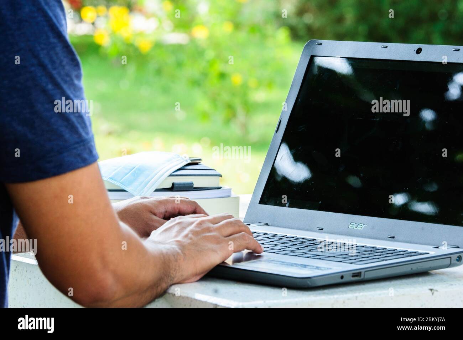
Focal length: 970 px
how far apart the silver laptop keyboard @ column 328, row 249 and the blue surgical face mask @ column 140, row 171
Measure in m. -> 0.40 m
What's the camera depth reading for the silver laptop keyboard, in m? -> 1.25 m
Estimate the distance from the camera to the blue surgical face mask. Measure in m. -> 1.52 m
